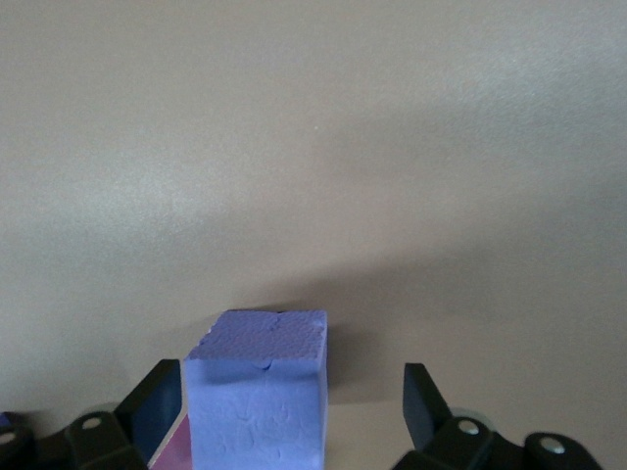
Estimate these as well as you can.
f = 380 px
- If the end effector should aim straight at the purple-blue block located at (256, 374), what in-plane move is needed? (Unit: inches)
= left by 0.6, up by 0.2
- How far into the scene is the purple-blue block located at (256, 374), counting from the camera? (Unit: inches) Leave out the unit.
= 6.3
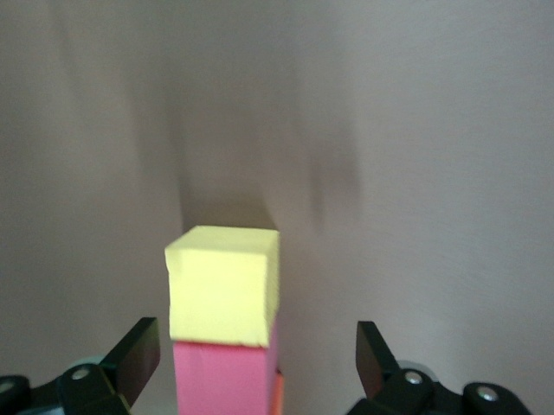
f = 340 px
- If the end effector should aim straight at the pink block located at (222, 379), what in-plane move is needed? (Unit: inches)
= left by 1.1, down by 2.0
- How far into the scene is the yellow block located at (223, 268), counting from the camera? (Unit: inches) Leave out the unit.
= 7.7
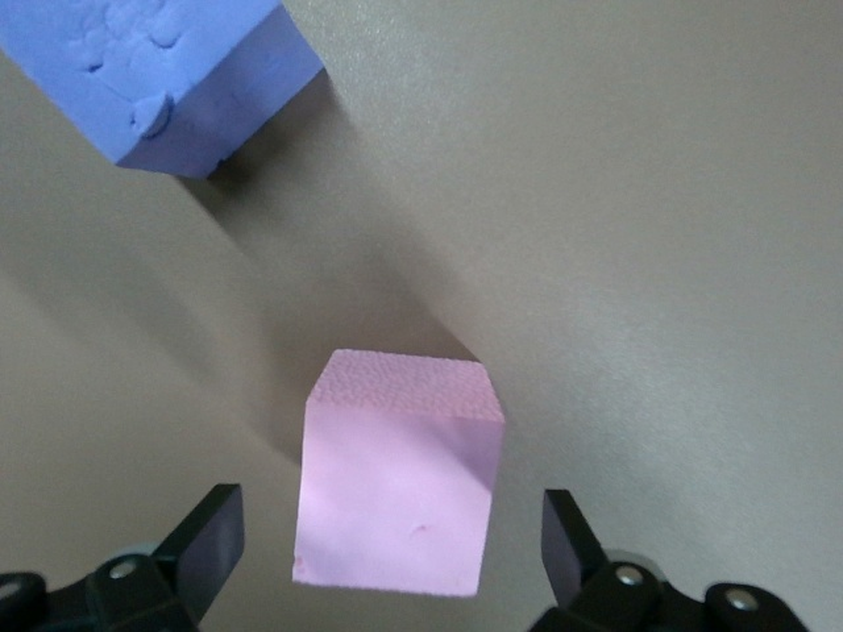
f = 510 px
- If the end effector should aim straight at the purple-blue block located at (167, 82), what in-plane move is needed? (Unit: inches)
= left by 2.2, up by 4.9
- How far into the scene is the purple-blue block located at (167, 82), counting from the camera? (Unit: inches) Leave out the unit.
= 5.0
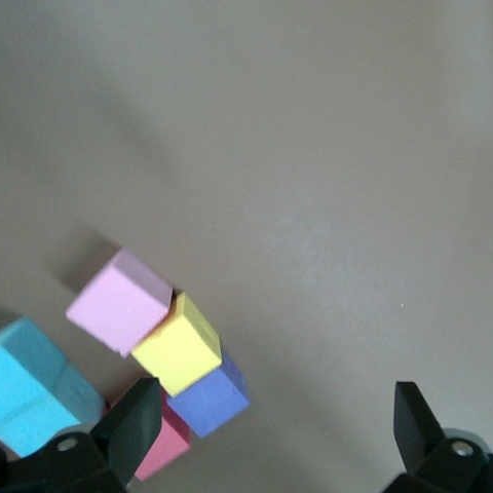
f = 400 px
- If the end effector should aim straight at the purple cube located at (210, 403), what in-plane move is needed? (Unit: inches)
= left by 3.3, down by 4.3
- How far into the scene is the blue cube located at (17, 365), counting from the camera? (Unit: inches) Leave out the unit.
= 13.2
